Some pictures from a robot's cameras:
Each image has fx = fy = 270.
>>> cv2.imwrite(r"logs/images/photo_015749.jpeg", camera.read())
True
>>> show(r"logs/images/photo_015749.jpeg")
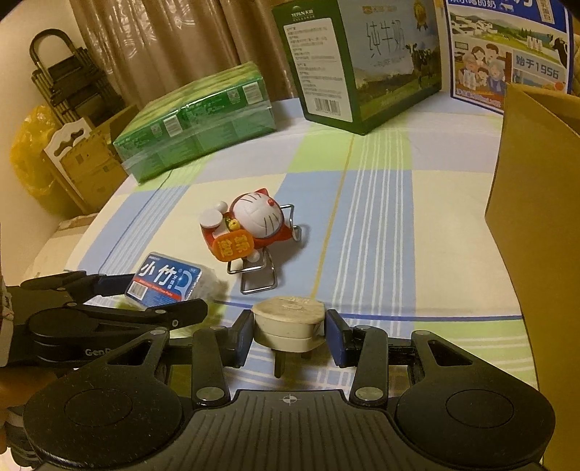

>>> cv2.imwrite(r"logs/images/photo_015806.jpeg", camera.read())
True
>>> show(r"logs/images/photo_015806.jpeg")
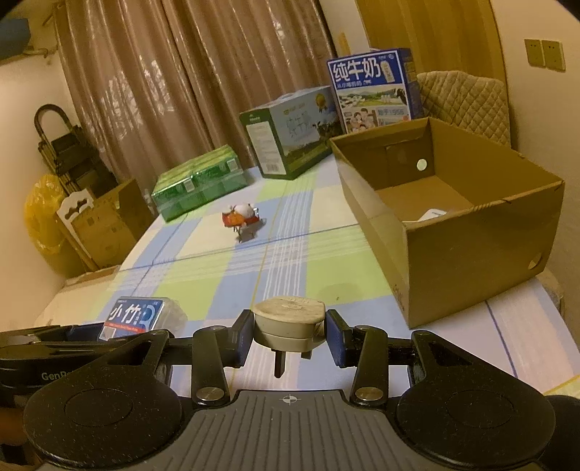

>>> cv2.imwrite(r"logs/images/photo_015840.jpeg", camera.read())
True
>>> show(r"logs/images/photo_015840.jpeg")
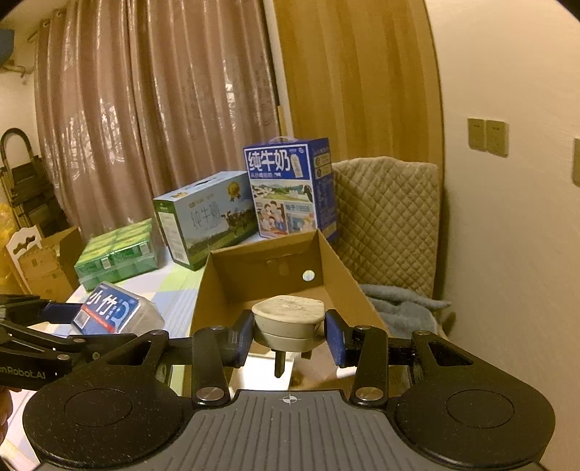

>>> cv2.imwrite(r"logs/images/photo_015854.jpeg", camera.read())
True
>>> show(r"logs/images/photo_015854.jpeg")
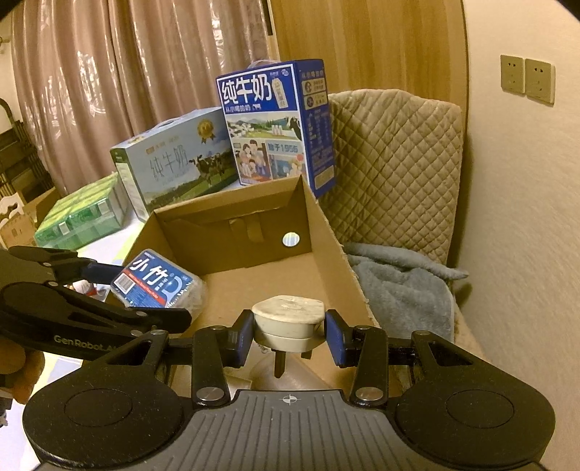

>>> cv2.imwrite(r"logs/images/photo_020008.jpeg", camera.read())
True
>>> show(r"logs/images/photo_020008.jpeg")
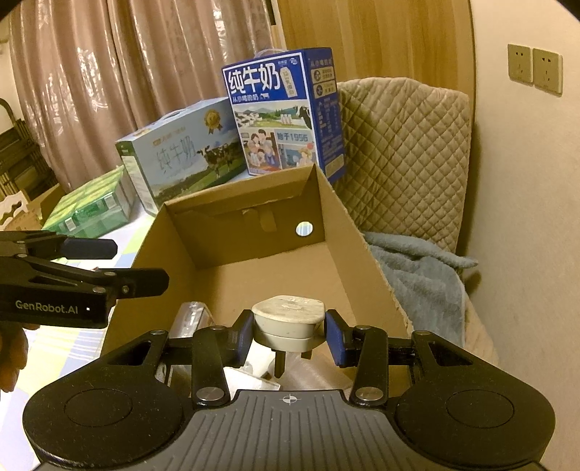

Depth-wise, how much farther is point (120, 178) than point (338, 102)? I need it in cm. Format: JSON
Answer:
{"result_cm": 13.6}
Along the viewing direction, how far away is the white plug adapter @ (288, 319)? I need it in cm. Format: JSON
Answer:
{"result_cm": 12.2}
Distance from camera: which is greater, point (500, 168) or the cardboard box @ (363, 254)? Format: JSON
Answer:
{"result": "point (500, 168)"}
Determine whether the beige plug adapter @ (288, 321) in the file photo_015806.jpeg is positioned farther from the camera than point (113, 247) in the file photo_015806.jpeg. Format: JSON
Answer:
{"result": false}
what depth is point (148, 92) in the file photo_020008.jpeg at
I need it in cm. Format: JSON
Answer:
{"result_cm": 118.0}
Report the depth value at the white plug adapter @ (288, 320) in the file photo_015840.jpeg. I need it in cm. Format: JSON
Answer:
{"result_cm": 12.2}
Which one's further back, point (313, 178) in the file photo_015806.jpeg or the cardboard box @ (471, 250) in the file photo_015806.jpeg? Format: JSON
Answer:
{"result": "point (313, 178) in the file photo_015806.jpeg"}
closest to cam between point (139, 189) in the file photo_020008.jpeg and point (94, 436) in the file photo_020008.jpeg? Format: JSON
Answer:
{"result": "point (94, 436) in the file photo_020008.jpeg"}
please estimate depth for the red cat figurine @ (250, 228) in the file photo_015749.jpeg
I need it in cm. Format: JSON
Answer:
{"result_cm": 19.9}
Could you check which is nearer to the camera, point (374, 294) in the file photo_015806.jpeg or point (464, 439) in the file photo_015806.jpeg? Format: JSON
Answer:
{"result": "point (464, 439) in the file photo_015806.jpeg"}
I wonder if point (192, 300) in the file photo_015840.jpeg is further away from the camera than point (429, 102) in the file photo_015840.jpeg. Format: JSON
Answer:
{"result": false}
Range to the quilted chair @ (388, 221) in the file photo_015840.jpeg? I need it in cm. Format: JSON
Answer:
{"result_cm": 79.9}
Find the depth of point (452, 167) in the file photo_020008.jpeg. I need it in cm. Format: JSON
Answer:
{"result_cm": 58.6}
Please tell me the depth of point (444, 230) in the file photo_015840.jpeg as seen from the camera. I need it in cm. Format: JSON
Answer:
{"result_cm": 87.0}
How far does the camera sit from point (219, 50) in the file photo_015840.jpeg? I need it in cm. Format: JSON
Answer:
{"result_cm": 123.8}
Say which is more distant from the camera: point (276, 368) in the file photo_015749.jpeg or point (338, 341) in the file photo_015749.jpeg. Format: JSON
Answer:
{"result": "point (276, 368) in the file photo_015749.jpeg"}
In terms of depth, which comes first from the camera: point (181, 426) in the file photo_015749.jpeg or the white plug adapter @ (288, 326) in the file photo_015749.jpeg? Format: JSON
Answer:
{"result": "point (181, 426) in the file photo_015749.jpeg"}
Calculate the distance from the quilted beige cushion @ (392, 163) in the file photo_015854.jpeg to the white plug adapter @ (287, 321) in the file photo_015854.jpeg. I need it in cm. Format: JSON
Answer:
{"result_cm": 59.8}
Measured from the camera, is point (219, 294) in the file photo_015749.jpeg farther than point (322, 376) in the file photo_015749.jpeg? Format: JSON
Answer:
{"result": true}
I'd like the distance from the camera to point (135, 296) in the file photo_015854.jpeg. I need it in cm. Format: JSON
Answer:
{"result_cm": 19.2}
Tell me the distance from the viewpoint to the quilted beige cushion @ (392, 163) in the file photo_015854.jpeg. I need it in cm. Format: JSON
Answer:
{"result_cm": 60.5}
